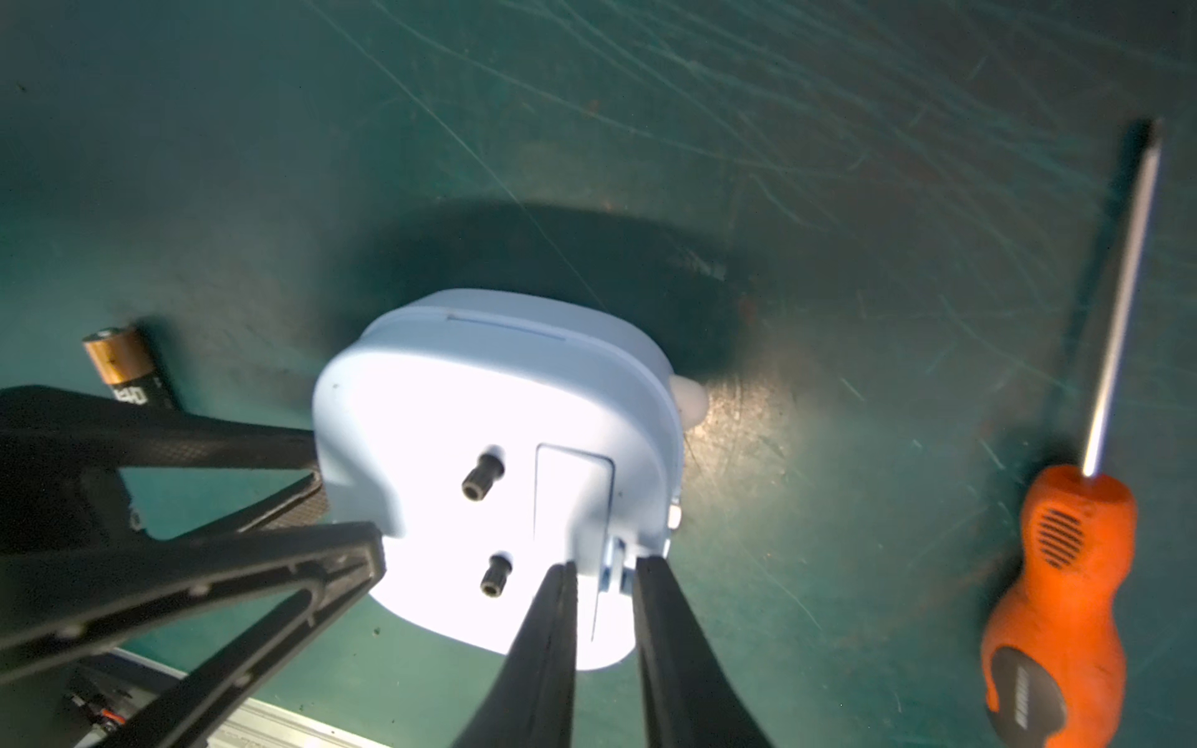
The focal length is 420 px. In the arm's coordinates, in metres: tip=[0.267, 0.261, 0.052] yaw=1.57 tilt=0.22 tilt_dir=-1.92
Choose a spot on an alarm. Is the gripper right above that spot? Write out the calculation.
Alarm: pixel (492, 415)
Where the gripper would land: (623, 583)
Offset right in the image ~ -0.030 m
Offset up in the image ~ 0.037 m
Image right, in the arm's axes = (cos(yaw), sin(yaw)) = (cos(1.57), sin(1.57)) = (0.001, 1.000)
Image up, in the arm's axes = (-sin(yaw), cos(yaw)) = (-1.000, 0.001)
Move = offset right * image right + offset up * image up = -0.030 * (0.001, 1.000) + 0.037 * (-1.000, 0.001) = (-0.037, -0.030) m
New position = tip + move = (0.267, 0.261) + (-0.037, -0.030) = (0.230, 0.231) m
Distance to move = sqrt((-0.037)**2 + (-0.030)**2) = 0.048 m
Lined up (within 0.02 m)? 0.048 >= 0.02, so no
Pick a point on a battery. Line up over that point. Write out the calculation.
Battery: pixel (126, 366)
Where the gripper would land: (623, 583)
Offset right in the image ~ -0.188 m
Offset up in the image ~ 0.020 m
Image right, in the arm's axes = (cos(yaw), sin(yaw)) = (cos(1.57), sin(1.57)) = (0.001, 1.000)
Image up, in the arm's axes = (-sin(yaw), cos(yaw)) = (-1.000, 0.001)
Move = offset right * image right + offset up * image up = -0.188 * (0.001, 1.000) + 0.020 * (-1.000, 0.001) = (-0.020, -0.188) m
New position = tip + move = (0.267, 0.261) + (-0.020, -0.188) = (0.247, 0.073) m
Distance to move = sqrt((-0.020)**2 + (-0.188)**2) = 0.189 m
Lined up before moving (within 0.02 m)? 0.189 >= 0.02, so no
